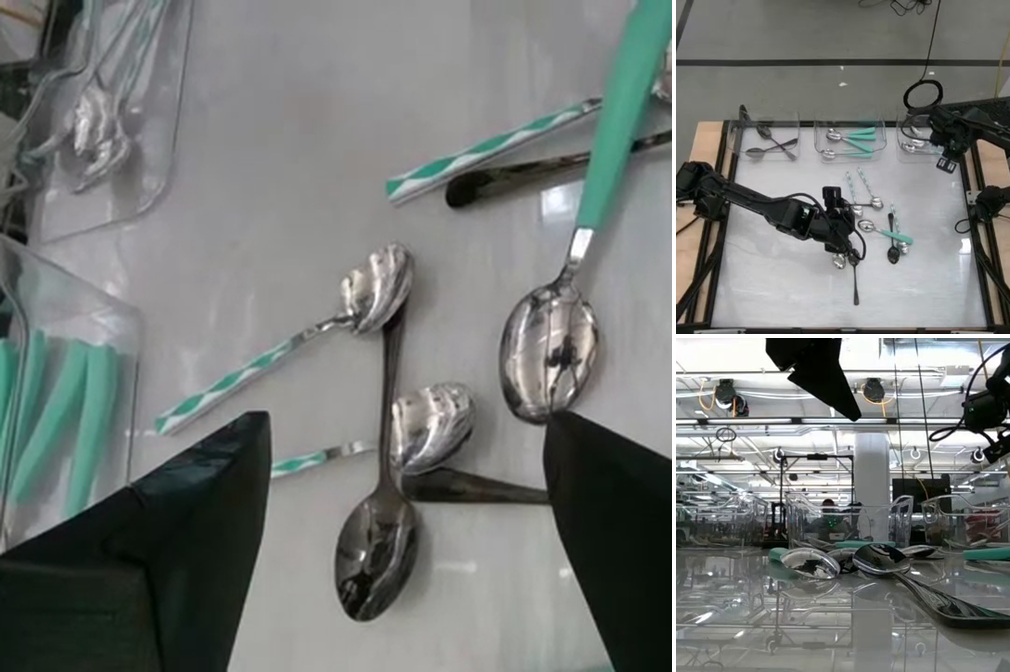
in-plane offset from the tool axis to the plain teal handle at pixel (609, 151):
100 mm right, then 44 mm up.
gap fingertips the dark spoon at pixel (377, 532):
158 mm.
fingertip plane to the plain teal handle at pixel (609, 151):
170 mm.
